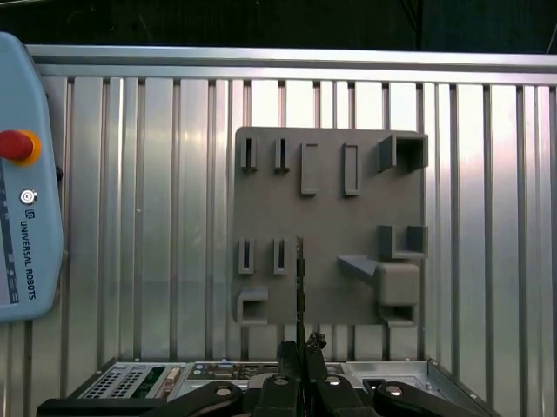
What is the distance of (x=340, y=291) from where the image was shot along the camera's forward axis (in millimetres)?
381

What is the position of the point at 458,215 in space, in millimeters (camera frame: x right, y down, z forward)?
(206, 2, 391)

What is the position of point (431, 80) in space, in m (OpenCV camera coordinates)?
(0.178, -0.154, 0.396)

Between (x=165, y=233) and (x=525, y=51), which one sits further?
(x=525, y=51)

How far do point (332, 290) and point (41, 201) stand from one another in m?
0.316

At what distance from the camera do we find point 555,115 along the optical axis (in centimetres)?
40.2

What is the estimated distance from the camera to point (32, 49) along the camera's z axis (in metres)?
0.382

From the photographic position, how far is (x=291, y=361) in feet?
0.452

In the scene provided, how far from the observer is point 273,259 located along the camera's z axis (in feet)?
1.240

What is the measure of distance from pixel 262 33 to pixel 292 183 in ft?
3.418

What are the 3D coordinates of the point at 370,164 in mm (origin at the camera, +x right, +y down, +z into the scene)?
(104, -54, 384)

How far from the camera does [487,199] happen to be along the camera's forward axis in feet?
1.290

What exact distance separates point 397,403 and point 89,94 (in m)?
0.419

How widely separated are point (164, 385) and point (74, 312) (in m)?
0.144

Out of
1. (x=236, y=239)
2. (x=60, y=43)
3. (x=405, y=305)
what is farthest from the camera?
(x=60, y=43)

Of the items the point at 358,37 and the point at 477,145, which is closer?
the point at 477,145

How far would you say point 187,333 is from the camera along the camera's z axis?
1.248 ft

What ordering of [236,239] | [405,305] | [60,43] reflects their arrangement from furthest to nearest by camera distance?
[60,43] → [236,239] → [405,305]

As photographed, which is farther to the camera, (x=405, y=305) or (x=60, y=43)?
(x=60, y=43)

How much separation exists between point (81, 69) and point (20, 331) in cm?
29.9

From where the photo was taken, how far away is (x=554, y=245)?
0.396 m

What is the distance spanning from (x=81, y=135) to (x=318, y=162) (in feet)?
0.869

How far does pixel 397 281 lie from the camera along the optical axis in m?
0.242
